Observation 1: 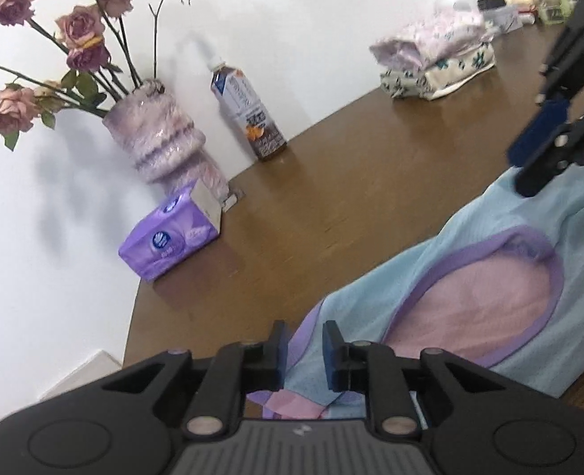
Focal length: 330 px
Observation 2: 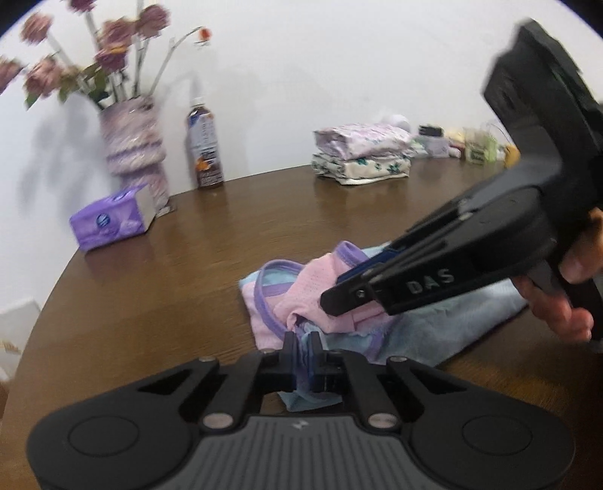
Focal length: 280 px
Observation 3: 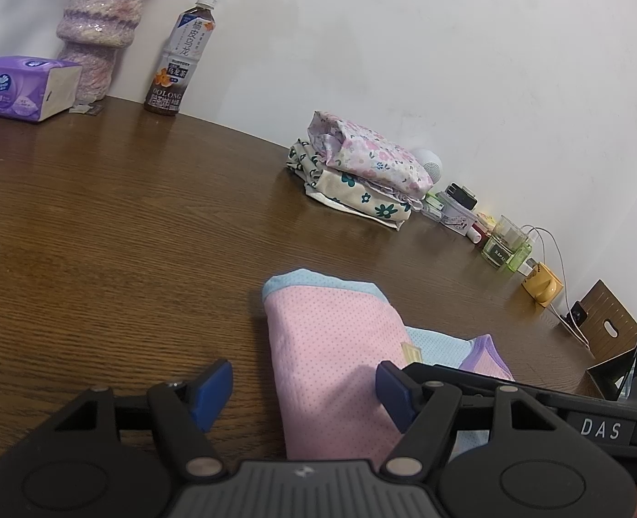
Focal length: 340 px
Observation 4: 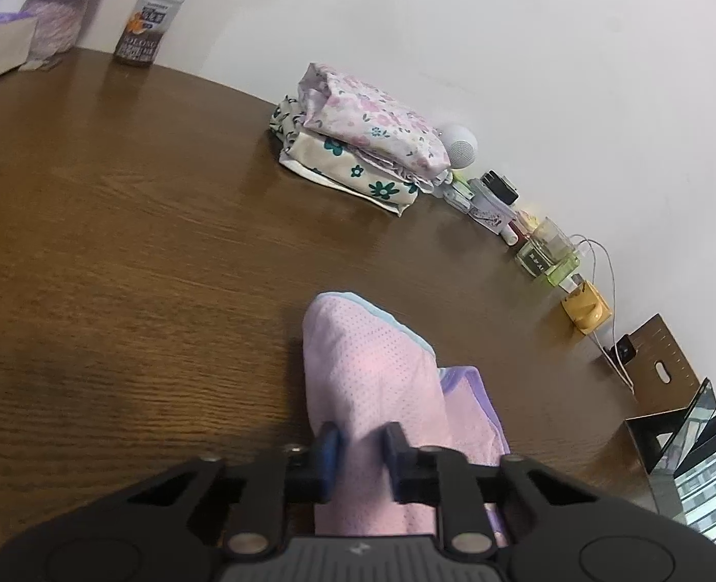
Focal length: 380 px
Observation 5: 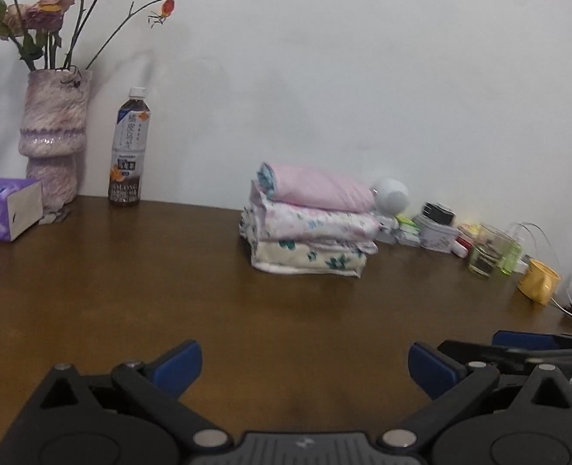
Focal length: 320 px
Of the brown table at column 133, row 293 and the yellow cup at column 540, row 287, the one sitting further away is the yellow cup.
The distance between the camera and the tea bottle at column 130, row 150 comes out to 498 mm.
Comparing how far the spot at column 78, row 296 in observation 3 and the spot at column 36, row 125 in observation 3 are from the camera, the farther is the spot at column 36, row 125 in observation 3.
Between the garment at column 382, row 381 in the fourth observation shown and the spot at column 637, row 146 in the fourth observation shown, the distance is 984 mm.
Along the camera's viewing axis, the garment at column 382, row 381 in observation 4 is 168 mm out.
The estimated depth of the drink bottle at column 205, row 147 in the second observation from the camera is 533 mm.
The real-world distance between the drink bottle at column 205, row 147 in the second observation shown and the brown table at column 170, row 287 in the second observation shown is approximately 389 mm.
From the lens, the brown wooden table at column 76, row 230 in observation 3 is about 189 mm away.
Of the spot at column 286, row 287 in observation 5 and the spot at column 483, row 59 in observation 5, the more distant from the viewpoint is the spot at column 483, row 59 in observation 5.
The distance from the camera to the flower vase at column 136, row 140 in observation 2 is 423 mm.
